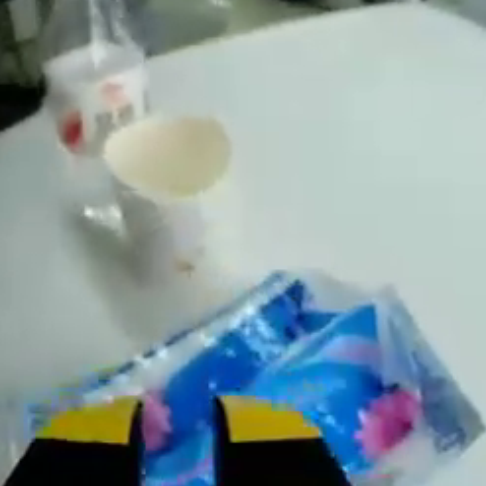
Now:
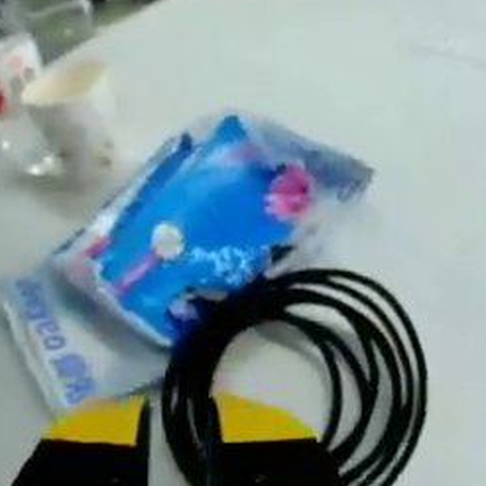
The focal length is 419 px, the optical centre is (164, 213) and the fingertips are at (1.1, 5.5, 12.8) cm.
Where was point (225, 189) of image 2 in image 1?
[324, 393]
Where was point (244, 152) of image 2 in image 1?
[363, 351]
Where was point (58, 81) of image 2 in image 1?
[157, 142]
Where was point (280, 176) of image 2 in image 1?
[388, 394]
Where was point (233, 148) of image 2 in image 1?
[352, 342]
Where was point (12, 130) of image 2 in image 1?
[82, 166]
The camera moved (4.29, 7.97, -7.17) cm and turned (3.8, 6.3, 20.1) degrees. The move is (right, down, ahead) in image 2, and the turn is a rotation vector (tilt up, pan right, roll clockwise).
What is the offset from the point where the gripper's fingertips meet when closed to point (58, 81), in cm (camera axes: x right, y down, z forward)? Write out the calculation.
In image 1: (157, 142)
Lens distortion: large, but it mostly cancels out here
Without the rotation = (157, 142) rotated by (-3.8, -6.3, -20.1) degrees = (93, 184)
Shift in y = 184 - 81 = 103 px
Pixels from centre = 184 - 213 = -29 px
Depth = (focal length * move down - pixels from centre * move ahead) / shift = (419 * 7.97 - (-29) * (-7.17)) / 103 = (3339.43 - 207.93) / 103 = 3131.5 / 103 = 30.4 cm
Right of the camera ~ -8.2 cm
Down from the camera ~ -10.2 cm
Offset = (right, down, depth) - fingertips = (-8.2, -10.2, 30.4) - (1.1, 5.5, 12.8) = (-9.3, -15.7, 17.6) cm
Between the fingers? no
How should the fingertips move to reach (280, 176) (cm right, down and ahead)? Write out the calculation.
In image 1: (388, 394)
Lens distortion: too large to triangulate
Depth by eye ~ 24.0 cm
Right of the camera ~ 6.9 cm
Down from the camera ~ -2.2 cm
Offset = (right, down, depth) - fingertips = (6.9, -2.2, 24.0) - (1.1, 5.5, 12.8) = (5.8, -7.7, 11.2) cm
Between the fingers? no
